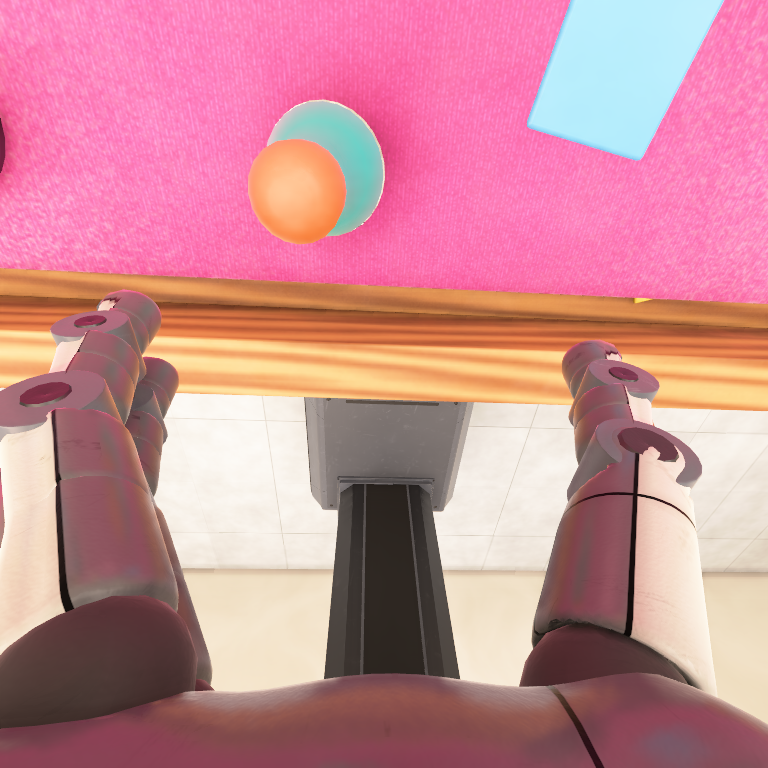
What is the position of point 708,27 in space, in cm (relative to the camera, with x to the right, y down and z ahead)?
(19.6, -21.5, 22.7)

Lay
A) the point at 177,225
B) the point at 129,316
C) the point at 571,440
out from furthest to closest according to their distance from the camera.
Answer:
1. the point at 571,440
2. the point at 177,225
3. the point at 129,316

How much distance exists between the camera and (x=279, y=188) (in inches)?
4.32

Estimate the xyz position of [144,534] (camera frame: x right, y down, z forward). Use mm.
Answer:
(-31, 20, 49)

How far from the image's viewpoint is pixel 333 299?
32.1 centimetres

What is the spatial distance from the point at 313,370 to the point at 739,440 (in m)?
1.848

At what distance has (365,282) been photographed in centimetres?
30.8

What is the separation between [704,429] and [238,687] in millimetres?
2013

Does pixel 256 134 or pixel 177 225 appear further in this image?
pixel 177 225

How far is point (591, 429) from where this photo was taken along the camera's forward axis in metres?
0.092

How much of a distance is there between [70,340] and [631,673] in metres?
0.117

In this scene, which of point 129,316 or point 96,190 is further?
point 96,190

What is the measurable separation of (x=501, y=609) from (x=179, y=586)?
202.3cm

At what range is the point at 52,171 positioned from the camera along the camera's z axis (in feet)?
0.852

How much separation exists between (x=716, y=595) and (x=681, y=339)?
2.320 metres

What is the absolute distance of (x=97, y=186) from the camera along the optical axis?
0.870 ft

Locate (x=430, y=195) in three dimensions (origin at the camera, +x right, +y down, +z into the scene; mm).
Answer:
(34, -137, 274)

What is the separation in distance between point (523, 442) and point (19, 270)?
142.3cm

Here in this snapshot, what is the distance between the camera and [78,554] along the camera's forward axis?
4.2 centimetres

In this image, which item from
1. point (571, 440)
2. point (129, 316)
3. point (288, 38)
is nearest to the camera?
point (129, 316)

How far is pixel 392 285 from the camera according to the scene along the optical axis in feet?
1.017

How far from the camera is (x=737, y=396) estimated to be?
1.022 ft

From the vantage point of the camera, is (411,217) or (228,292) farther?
(228,292)
